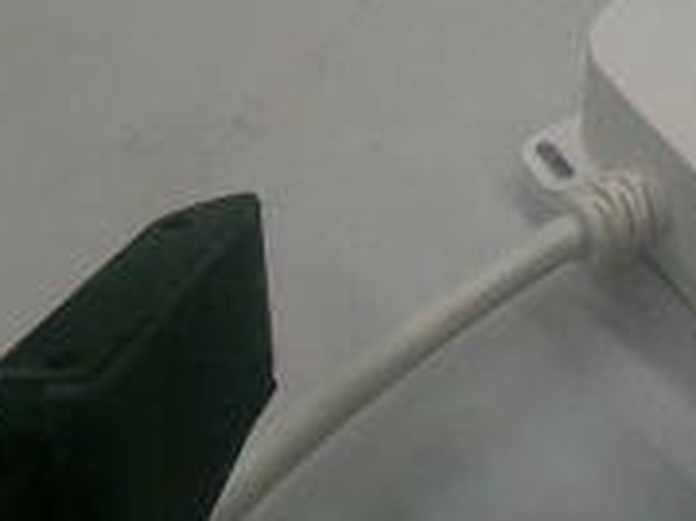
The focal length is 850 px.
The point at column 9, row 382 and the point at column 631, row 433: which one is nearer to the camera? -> the point at column 9, row 382
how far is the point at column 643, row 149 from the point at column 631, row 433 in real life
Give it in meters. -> 0.046 m
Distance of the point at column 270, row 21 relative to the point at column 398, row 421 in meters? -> 0.115 m
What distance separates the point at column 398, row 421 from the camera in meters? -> 0.141 m
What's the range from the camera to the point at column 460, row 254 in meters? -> 0.158 m
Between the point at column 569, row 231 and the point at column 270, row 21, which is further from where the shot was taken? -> the point at column 270, row 21
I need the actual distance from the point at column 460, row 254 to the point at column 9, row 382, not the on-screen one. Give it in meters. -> 0.101 m
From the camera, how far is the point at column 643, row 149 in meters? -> 0.131 m
